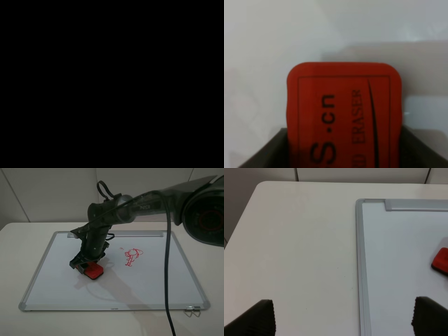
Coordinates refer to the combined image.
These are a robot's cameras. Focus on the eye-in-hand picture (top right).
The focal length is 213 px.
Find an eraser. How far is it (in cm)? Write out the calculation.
Pixel: (344, 112)
Opposite edges: (286, 115), (401, 115)
Apparent span = 401 - 286 = 115 px
Real span ~ 6.1 cm
Depth = focal length * real span / apparent span = 213 * 6.1 / 115 = 11.3 cm
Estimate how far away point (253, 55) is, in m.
0.145
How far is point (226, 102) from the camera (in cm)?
15.6
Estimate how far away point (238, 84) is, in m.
0.151
